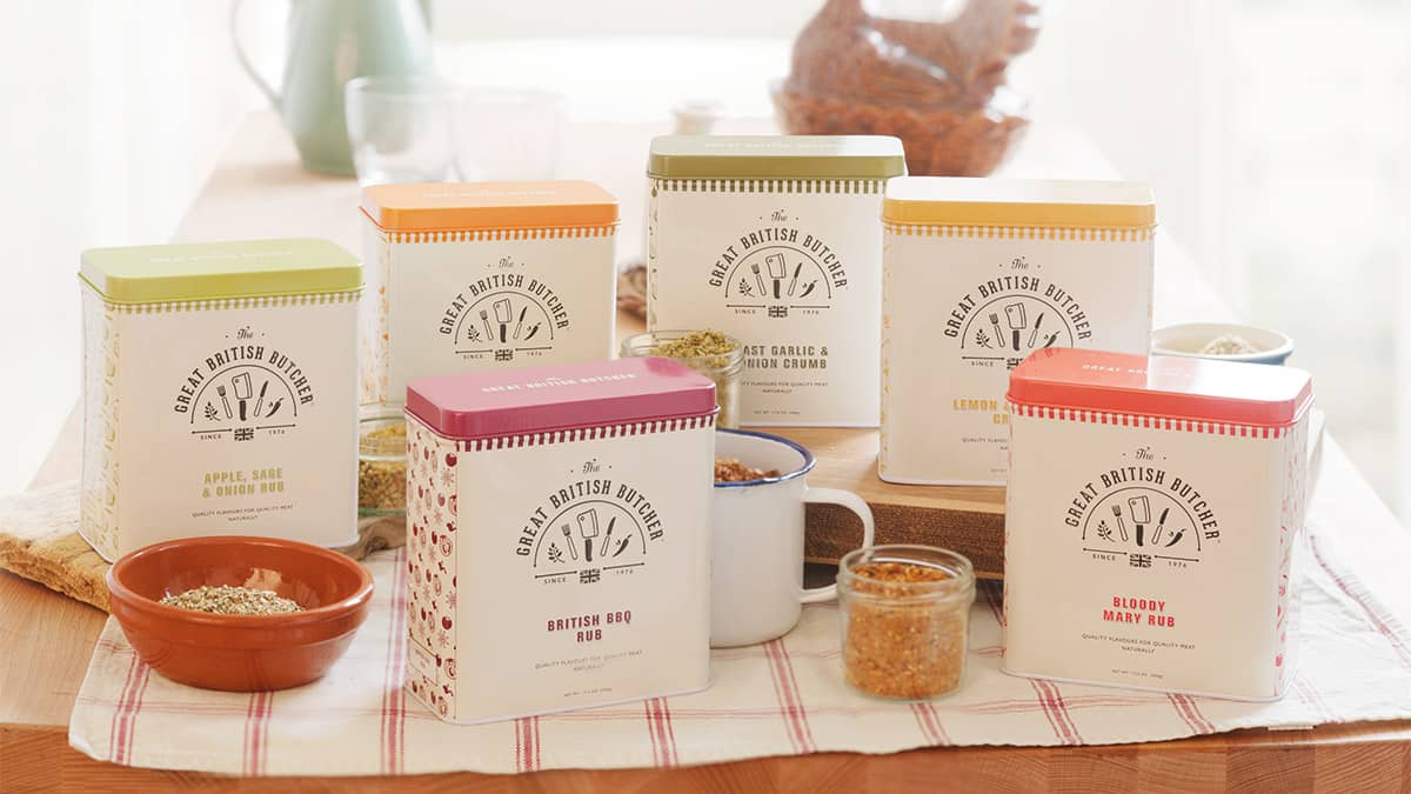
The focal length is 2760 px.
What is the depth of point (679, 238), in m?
1.167
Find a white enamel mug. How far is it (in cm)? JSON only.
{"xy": [767, 540], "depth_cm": 105.0}
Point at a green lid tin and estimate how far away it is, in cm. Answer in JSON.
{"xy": [220, 272], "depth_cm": 104.6}
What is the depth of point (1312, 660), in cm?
105.8
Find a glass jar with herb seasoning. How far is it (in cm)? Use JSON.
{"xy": [904, 619], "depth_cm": 100.3}
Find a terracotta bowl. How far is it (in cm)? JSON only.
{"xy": [240, 633], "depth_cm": 98.7}
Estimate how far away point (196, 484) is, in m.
1.068
